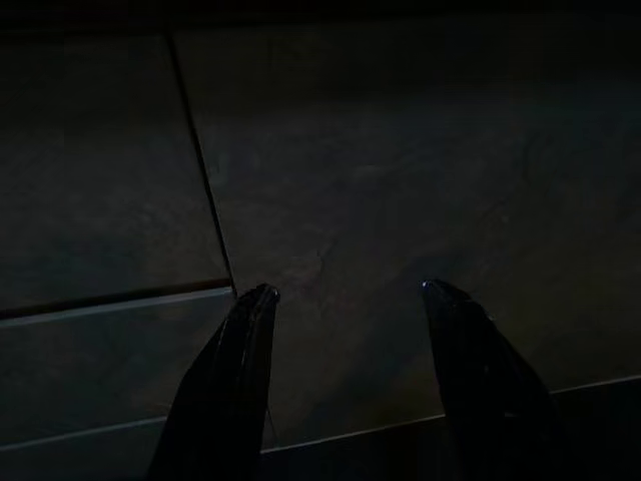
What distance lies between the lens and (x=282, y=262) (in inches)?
11.51

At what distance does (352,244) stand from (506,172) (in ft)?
0.375

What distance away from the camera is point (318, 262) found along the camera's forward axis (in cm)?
29.9

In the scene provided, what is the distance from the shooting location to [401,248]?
0.304m

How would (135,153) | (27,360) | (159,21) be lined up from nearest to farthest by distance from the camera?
(159,21) < (135,153) < (27,360)

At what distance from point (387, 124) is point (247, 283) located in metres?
0.153

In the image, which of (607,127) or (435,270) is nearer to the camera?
(607,127)

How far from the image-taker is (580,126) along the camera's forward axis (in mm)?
252

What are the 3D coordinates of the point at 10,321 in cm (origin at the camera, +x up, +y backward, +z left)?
(-6.0, -28.8, 22.4)

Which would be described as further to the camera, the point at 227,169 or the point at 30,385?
the point at 30,385

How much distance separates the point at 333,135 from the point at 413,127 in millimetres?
47

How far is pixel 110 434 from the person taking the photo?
43.0 cm

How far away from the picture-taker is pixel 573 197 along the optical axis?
11.86 inches

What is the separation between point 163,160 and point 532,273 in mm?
320

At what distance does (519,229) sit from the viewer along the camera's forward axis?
0.316m

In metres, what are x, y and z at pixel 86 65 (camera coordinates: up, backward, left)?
(0.078, -0.182, 0.107)

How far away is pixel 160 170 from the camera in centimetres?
22.8

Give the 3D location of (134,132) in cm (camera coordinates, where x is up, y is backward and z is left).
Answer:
(5.5, -21.0, 9.8)

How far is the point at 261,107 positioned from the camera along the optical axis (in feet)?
0.691

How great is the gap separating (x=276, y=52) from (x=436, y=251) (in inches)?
7.54

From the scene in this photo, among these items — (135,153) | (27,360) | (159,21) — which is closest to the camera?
(159,21)

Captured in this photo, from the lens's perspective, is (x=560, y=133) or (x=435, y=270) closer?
(x=560, y=133)

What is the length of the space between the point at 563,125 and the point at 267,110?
0.596 feet
